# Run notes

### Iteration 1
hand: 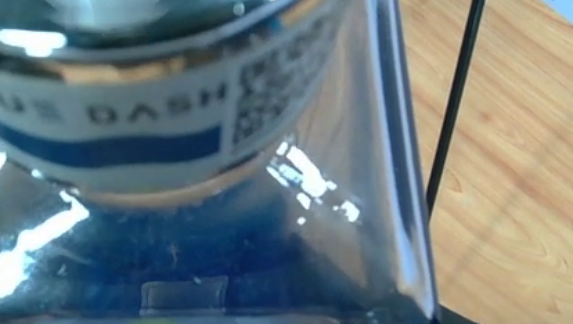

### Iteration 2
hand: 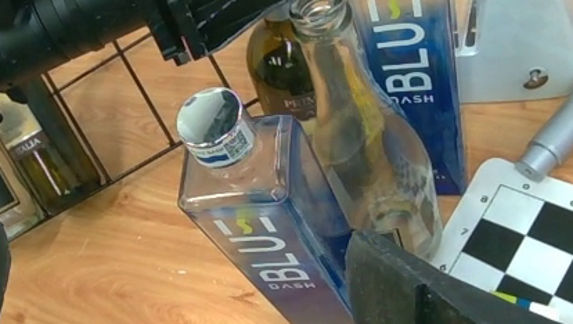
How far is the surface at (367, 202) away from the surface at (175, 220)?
Roughly 27.0cm.
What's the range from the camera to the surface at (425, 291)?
It's 10.1cm away.
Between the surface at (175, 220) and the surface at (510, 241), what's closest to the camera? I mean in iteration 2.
The surface at (510, 241).
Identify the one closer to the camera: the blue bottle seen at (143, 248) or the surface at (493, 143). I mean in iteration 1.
Should be the blue bottle seen at (143, 248).
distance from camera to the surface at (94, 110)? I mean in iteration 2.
The camera is 74.7cm from the surface at (94, 110).
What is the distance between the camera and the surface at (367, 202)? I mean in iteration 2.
The surface at (367, 202) sits about 42.2cm away.
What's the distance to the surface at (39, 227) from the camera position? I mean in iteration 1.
Looks like 7.1cm.
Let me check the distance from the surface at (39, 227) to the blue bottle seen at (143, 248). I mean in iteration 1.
Estimated: 1.3cm.
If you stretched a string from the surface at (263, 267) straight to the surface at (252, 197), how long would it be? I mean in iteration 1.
~0.9cm
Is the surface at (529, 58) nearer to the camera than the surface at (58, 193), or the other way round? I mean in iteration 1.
The surface at (58, 193), it seems.
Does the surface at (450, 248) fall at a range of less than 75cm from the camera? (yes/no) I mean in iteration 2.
yes
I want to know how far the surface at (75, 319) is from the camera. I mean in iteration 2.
It's about 59.8cm away.
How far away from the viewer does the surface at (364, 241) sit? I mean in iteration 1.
It's 7.8cm away.
